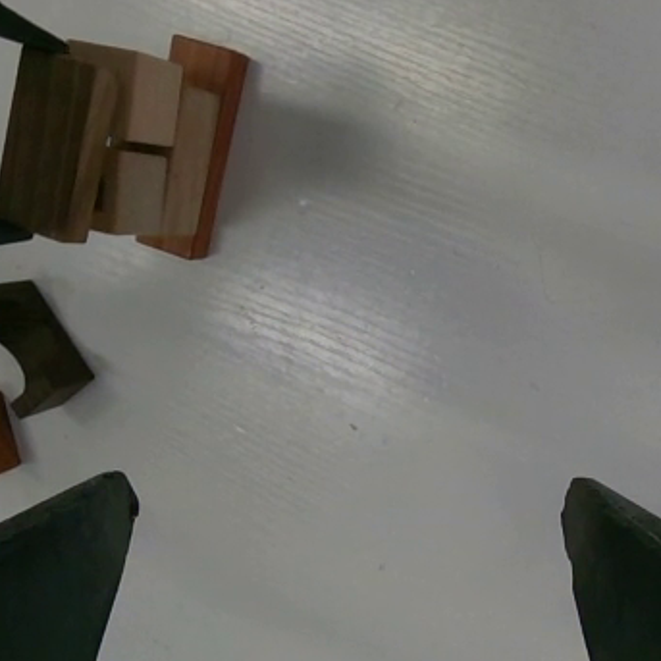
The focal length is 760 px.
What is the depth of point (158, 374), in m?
0.370
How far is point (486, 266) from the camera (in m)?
0.310
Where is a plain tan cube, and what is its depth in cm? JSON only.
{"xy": [149, 81], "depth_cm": 26.5}
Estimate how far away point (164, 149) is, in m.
0.291
